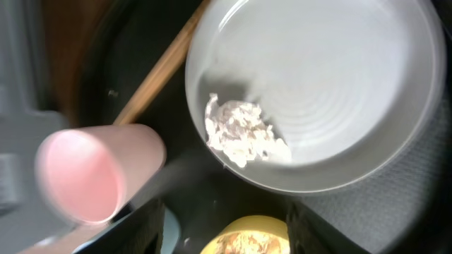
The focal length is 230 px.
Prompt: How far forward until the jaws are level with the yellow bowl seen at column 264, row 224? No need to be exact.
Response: About 3 inches along the axis.

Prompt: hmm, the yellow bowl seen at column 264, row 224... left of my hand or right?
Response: Confirmed: right.

